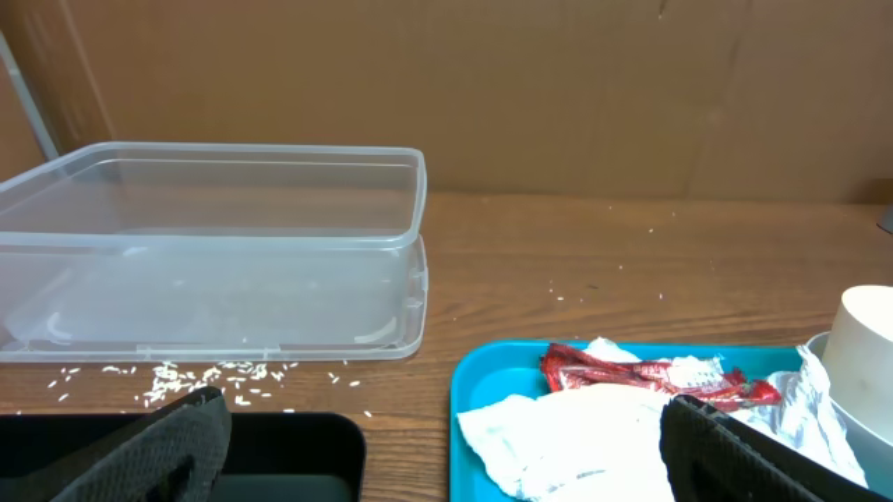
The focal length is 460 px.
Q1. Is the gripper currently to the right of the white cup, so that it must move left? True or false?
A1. False

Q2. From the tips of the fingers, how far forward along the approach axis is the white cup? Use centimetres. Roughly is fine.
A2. About 13 centimetres

